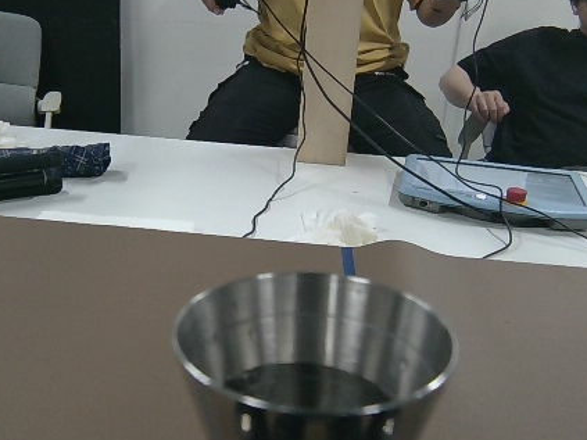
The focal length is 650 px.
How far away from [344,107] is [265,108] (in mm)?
323

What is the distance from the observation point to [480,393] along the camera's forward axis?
0.433 meters

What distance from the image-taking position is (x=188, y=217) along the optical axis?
92.7 cm

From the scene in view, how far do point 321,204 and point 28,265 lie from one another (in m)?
0.555

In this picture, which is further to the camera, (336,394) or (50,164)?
(50,164)

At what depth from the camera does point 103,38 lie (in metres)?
2.224

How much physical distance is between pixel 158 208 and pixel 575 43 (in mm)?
1416

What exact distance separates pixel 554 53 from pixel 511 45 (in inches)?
4.94

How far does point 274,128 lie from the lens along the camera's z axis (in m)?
1.467

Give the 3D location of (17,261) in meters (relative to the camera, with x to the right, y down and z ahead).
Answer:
(-0.236, 0.036, 0.540)

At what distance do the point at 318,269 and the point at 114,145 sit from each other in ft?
2.547

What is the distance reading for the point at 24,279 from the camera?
51.4 cm

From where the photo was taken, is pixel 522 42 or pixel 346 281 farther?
pixel 522 42

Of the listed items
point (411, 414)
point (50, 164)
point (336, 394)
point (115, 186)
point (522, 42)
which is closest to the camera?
point (411, 414)

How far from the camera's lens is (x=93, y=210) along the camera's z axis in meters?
0.922

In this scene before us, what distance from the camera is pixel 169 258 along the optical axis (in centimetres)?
57.0

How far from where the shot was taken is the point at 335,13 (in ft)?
3.672

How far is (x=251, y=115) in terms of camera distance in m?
1.448

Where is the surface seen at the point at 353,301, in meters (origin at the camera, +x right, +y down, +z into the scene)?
(0.020, 0.027, 0.220)

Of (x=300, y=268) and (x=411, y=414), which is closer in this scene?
(x=411, y=414)

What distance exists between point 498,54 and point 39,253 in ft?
5.501

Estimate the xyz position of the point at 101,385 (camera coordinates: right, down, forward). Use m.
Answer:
(-0.120, 0.104, 0.403)

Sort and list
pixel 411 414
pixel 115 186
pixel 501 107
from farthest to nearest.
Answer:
pixel 501 107 → pixel 115 186 → pixel 411 414
